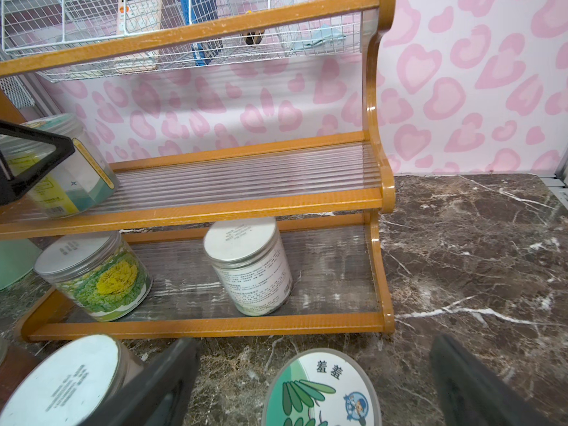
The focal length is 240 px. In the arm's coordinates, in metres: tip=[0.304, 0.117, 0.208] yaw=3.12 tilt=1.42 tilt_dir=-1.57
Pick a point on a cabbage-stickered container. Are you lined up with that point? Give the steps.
Cabbage-stickered container: pixel (98, 281)
Where the gripper would land if lowered vertically: below the picture
Error right in the picture: about -0.285 m
Error up in the picture: about 0.150 m
Picture right, in the arm's axes = (cos(yaw), sin(yaw)) = (cos(3.12), sin(3.12)) = (-1.000, 0.022)
Picture up, in the arm's axes = (-sin(yaw), cos(yaw)) = (-0.022, -1.000)
Move = error right * picture right + error up * picture up = -0.285 * (-1.000, 0.022) + 0.150 * (-0.022, -1.000) = (0.282, -0.156) m
New position = tip + move = (0.304, 0.117) + (0.282, -0.156) = (0.586, -0.039) m
Distance to move = sqrt(0.282^2 + (-0.156)^2) = 0.322 m
Lined up (within 0.02 m)? 0.322 >= 0.02, so no
